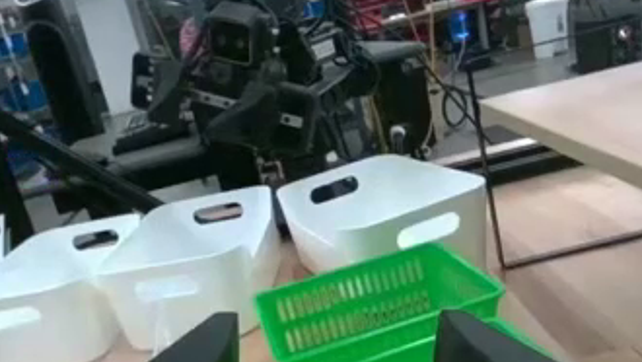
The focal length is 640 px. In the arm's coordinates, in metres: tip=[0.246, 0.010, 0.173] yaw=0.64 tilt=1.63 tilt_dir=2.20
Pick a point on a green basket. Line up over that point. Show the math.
Green basket: at (399, 287)
Going straight down, the gripper lands: below the picture
Error right in the picture ~ 0.045 m
Error up in the picture ~ 0.373 m
Picture right, in the arm's axes = (cos(yaw), sin(yaw)) = (cos(0.64), sin(0.64)) = (0.802, 0.597)
Picture up, in the arm's axes = (-sin(yaw), cos(yaw)) = (-0.597, 0.802)
Move = error right * picture right + error up * picture up = 0.045 * (0.802, 0.597) + 0.373 * (-0.597, 0.802) = (-0.187, 0.326) m
New position = tip + move = (0.246, 0.010) + (-0.187, 0.326) = (0.059, 0.336) m
Distance to move = sqrt((-0.187)**2 + 0.326**2) = 0.376 m
Lined up already (within 0.02 m)? 0.376 >= 0.02, so no
